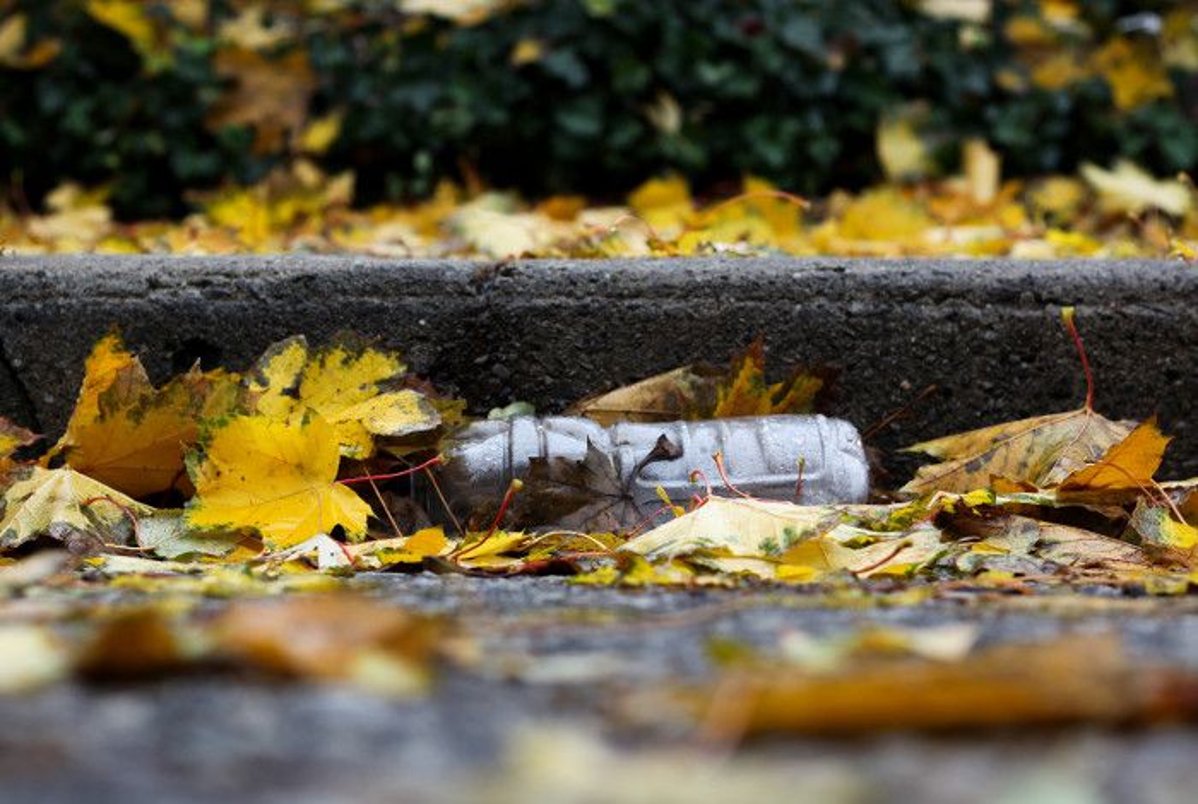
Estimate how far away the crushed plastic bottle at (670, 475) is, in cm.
274.2
